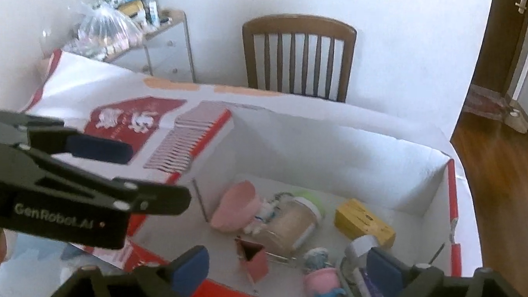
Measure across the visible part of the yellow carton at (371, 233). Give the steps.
Actual span ≈ 7.8 cm
Edge pixels: (338, 207), (389, 248)
Span in pixels = sqrt((389 - 338)^2 + (248 - 207)^2) = 65 px
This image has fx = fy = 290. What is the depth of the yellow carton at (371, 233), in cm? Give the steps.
Distance from the camera = focal length * actual span / span in pixels = 290 * 7.8 / 65 = 34.8 cm
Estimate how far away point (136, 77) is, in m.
0.693
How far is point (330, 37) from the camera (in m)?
1.036
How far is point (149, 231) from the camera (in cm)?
24.9
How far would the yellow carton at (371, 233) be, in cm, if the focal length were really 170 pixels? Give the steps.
Distance from the camera = focal length * actual span / span in pixels = 170 * 7.8 / 65 = 20.4 cm
